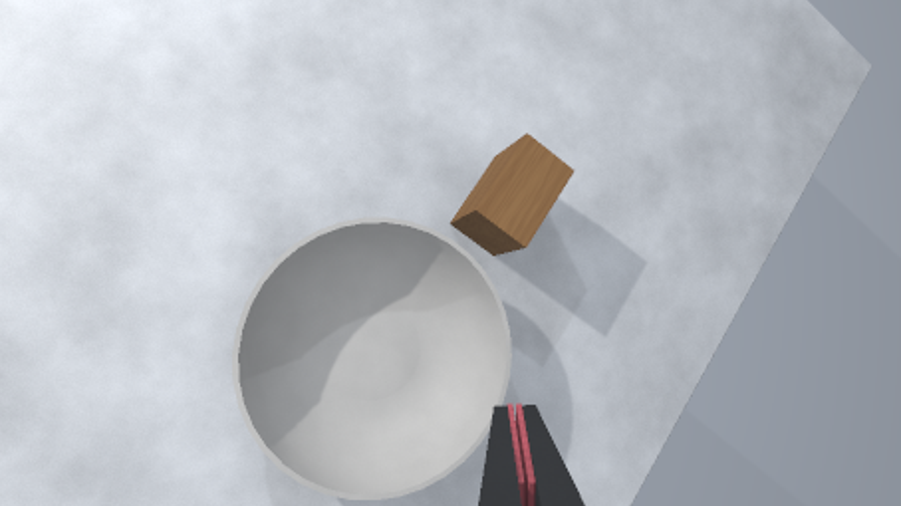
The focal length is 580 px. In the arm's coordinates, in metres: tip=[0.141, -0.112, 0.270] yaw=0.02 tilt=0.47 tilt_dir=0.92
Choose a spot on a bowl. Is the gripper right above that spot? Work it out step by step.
Bowl: at (372, 358)
Where the gripper would land: (373, 355)
Offset right in the picture ≈ -0.001 m
Offset up in the picture ≈ -0.002 m
Picture right, in the arm's axes = (cos(yaw), sin(yaw)) = (cos(0.02), sin(0.02)) = (1.000, 0.020)
Picture up, in the arm's axes = (-sin(yaw), cos(yaw)) = (-0.020, 1.000)
Move = offset right × picture right + offset up × picture up = -0.001 × (1.000, 0.020) + (-0.002) × (-0.020, 1.000) = (-0.001, -0.002) m
Target = tip + move = (0.141, -0.112) + (-0.001, -0.002) = (0.140, -0.114) m
Length of the move = √((-0.001)² + (-0.002)²) = 0.002 m
Lined up (within 0.02 m)? 0.002 < 0.02, so yes
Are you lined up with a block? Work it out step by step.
Block: at (513, 197)
Where the gripper would land: (373, 355)
Offset right in the picture ≈ 0.075 m
Offset up in the picture ≈ 0.093 m
Picture right, in the arm's axes = (cos(yaw), sin(yaw)) = (cos(0.02), sin(0.02)) = (1.000, 0.020)
Picture up, in the arm's axes = (-sin(yaw), cos(yaw)) = (-0.020, 1.000)
Move = offset right × picture right + offset up × picture up = 0.075 × (1.000, 0.020) + 0.093 × (-0.020, 1.000) = (0.073, 0.095) m
Target = tip + move = (0.141, -0.112) + (0.073, 0.095) = (0.214, -0.017) m
Length of the move = √(0.073² + 0.095²) = 0.120 m
Lined up (within 0.02 m)? 0.120 ≥ 0.02, so no
